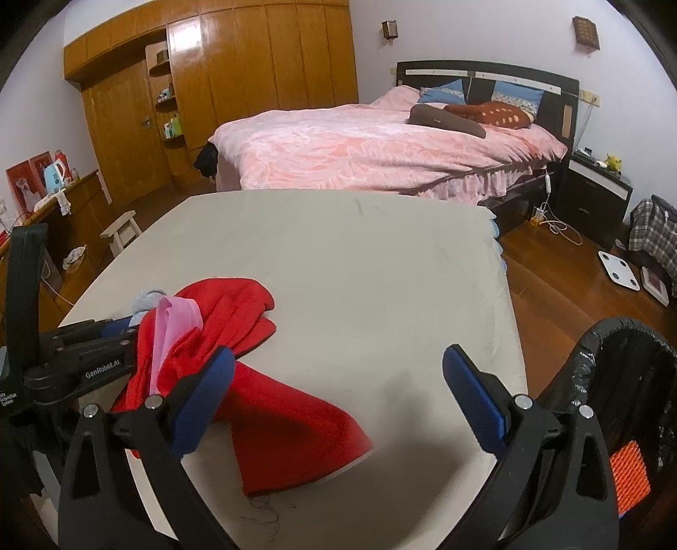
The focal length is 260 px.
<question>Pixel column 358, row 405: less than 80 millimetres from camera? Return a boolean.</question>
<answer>False</answer>
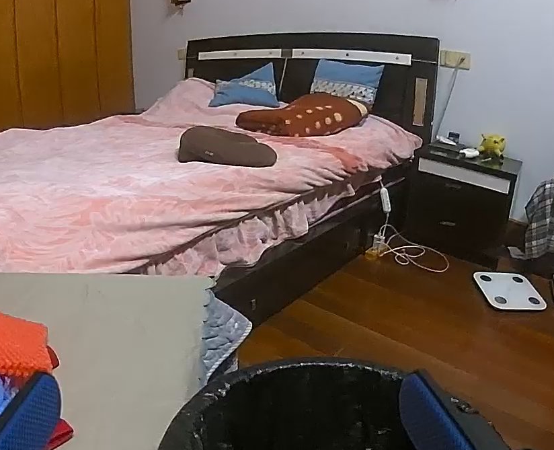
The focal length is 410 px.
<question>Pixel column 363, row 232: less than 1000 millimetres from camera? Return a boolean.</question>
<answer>False</answer>
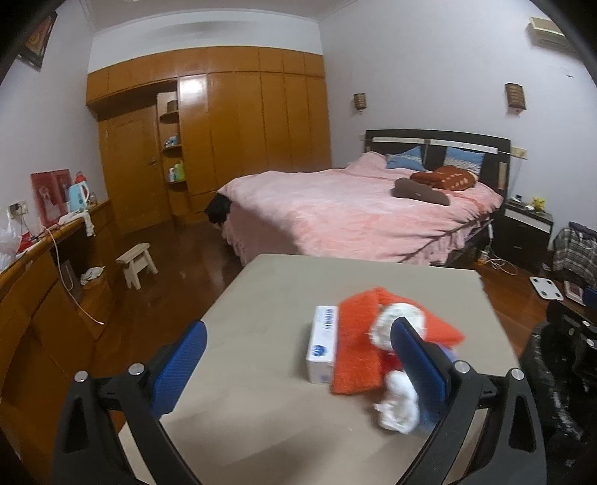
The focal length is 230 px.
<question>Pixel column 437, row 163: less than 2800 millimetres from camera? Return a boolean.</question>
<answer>True</answer>
